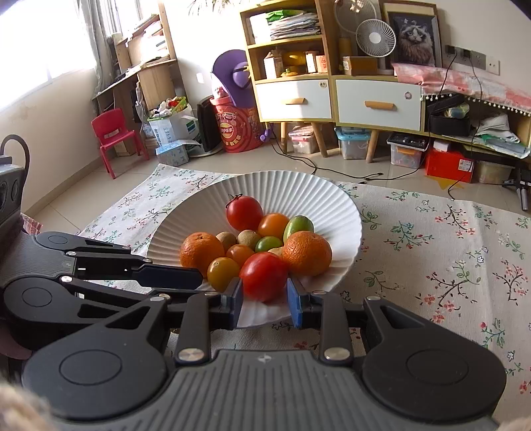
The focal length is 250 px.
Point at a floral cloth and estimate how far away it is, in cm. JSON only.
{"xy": [432, 265], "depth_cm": 19.4}
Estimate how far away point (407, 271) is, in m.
0.198
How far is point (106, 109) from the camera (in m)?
1.756
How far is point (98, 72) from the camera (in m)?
1.602
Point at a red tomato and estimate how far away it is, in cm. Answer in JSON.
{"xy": [264, 275], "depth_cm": 16.4}
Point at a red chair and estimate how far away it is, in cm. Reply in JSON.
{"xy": [112, 136], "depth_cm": 168.7}
